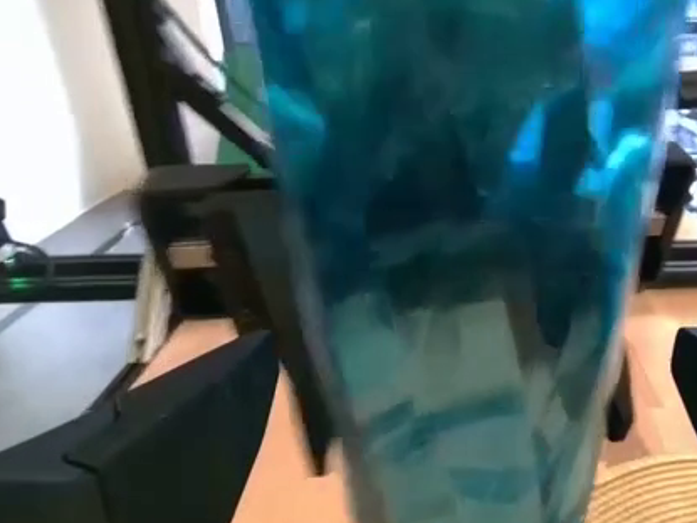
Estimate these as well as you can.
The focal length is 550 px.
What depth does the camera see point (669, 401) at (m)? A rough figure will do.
0.37 m
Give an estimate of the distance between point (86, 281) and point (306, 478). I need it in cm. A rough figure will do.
40 cm
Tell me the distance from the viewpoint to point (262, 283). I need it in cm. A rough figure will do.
16 cm
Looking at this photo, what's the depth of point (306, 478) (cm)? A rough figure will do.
36 cm
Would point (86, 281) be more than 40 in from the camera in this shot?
nope
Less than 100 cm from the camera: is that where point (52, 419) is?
yep
